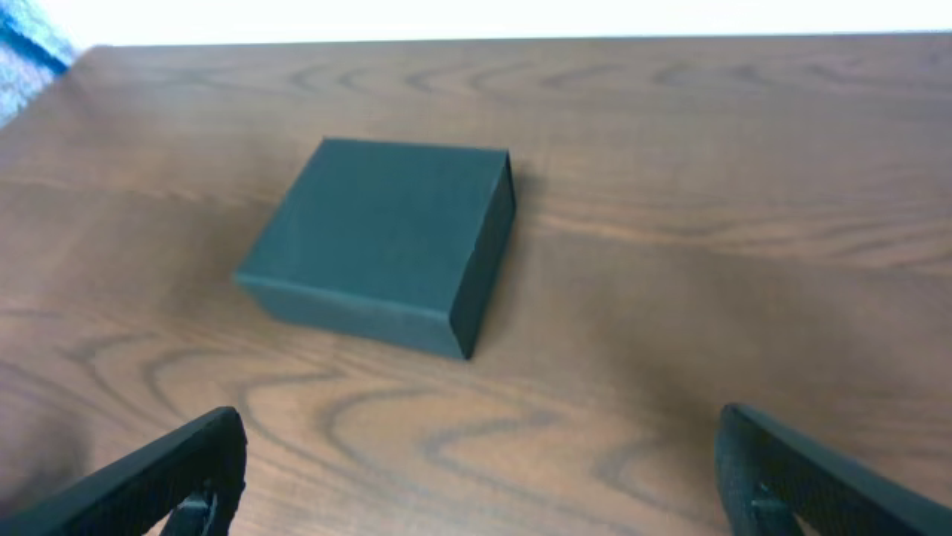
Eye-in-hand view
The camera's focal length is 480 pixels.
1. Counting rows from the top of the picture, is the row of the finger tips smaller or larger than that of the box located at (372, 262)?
The row number is larger for the finger tips.
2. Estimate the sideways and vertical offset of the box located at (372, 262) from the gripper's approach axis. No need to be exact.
The gripper should go 0.08 m left and 0.09 m down.
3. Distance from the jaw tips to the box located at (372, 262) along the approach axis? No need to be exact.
The box located at (372, 262): 0.29 m.
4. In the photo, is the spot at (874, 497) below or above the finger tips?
In the photo, the spot at (874, 497) is below the finger tips.
